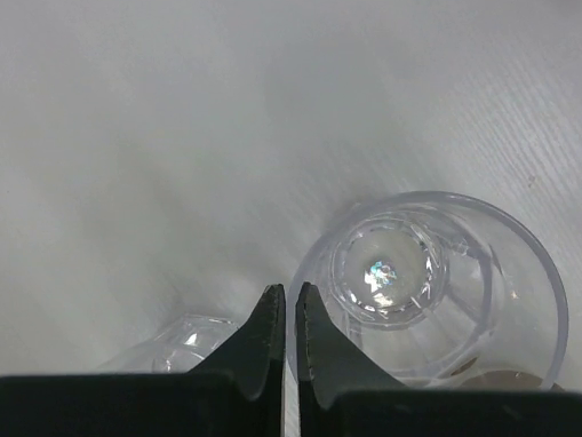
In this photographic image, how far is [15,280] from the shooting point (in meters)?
0.241

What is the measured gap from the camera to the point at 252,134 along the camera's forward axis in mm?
217

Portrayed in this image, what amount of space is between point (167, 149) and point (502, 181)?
161mm

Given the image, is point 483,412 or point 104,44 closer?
point 483,412

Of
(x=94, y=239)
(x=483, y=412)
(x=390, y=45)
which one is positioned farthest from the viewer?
(x=94, y=239)

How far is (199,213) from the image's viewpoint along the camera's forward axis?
22.5 centimetres

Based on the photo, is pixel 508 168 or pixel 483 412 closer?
pixel 483 412

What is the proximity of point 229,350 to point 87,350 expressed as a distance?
7.38 inches

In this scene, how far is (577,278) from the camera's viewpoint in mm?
208

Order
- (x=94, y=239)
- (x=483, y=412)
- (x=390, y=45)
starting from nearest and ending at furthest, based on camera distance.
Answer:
1. (x=483, y=412)
2. (x=390, y=45)
3. (x=94, y=239)

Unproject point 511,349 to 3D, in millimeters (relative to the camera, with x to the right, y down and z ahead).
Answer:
(108, 64, 215)

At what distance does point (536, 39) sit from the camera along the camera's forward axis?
0.199m

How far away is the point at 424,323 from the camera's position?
0.221 meters

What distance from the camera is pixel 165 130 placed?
0.728 ft

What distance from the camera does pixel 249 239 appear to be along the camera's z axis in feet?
0.733

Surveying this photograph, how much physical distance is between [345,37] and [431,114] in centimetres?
5.3

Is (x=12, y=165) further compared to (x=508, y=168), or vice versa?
(x=12, y=165)

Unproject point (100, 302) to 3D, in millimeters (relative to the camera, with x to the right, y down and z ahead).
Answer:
(-103, 45, 237)

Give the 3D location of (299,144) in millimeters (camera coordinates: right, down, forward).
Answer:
(4, -35, 215)

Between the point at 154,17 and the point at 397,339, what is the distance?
0.197m

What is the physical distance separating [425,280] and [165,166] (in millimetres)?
141

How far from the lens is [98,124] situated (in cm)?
22.5

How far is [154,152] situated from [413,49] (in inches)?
5.20
